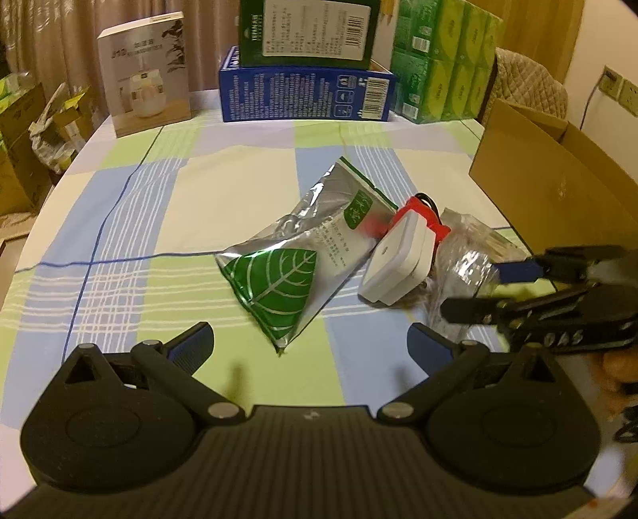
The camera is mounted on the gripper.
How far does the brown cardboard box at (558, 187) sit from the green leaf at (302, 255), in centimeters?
About 28.1 centimeters apart.
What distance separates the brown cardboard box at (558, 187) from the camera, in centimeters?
Estimated at 23.1 centimeters.
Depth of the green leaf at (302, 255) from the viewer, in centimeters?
I'd estimate 21.4 centimeters.
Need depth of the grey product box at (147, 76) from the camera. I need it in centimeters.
33.7 centimeters or so.
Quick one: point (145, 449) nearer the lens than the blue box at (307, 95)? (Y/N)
Y
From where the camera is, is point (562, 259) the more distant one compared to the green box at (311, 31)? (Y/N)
N
